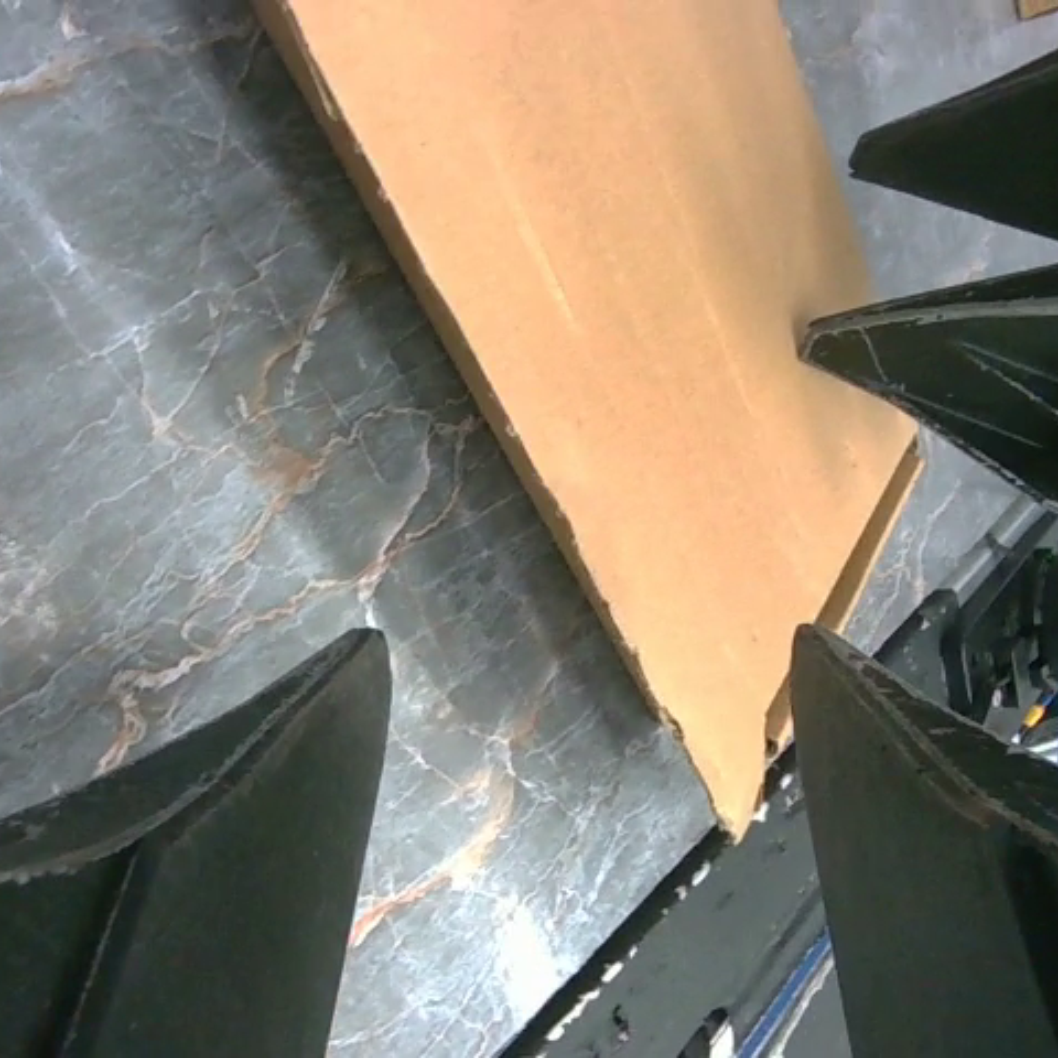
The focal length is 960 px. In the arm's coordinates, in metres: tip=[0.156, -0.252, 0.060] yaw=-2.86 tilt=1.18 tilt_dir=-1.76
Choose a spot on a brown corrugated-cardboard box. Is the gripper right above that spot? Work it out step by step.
Brown corrugated-cardboard box: at (580, 144)
Spot straight below the gripper: (374, 645)
Error right in the image ≈ 0.020 m
Error up in the image ≈ 0.097 m
Image right, in the arm's axes = (cos(yaw), sin(yaw)) = (cos(-2.86), sin(-2.86)) = (-0.961, -0.278)
Image up, in the arm's axes = (-sin(yaw), cos(yaw)) = (0.278, -0.961)
Move = error right × image right + error up × image up = 0.020 × (-0.961, -0.278) + 0.097 × (0.278, -0.961) = (0.008, -0.099) m
New position = tip + move = (0.156, -0.252) + (0.008, -0.099) = (0.164, -0.351) m
Distance to move = √(0.008² + (-0.099)²) = 0.099 m
Lined up (within 0.02 m)? 0.099 ≥ 0.02, so no
